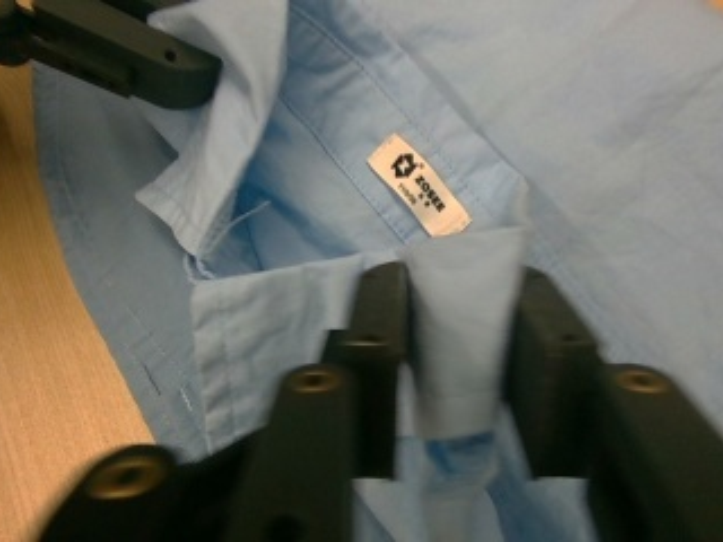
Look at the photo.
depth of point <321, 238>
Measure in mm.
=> 162 mm.
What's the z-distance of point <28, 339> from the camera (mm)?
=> 167 mm.
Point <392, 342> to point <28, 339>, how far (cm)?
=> 14.4 cm.
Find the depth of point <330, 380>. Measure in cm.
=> 6.9 cm.
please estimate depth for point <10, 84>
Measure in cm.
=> 21.4 cm.
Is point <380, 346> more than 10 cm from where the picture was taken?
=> No.
